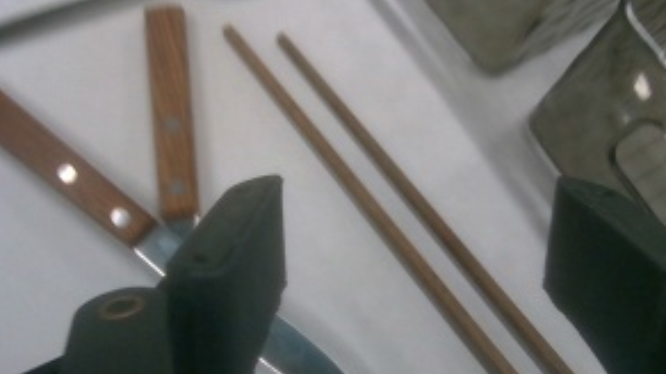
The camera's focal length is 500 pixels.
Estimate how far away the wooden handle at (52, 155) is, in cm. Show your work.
True size ≈ 1.4 cm
Edges: (38, 173), (62, 143)
Apparent size = √((62 - 38)² + (173 - 143)²) = 38 px
Depth = focal length · true size / apparent size = 500 · 1.4 / 38 = 18.4 cm
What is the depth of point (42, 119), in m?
0.199
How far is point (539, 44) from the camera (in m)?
0.227
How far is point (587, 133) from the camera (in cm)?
19.0
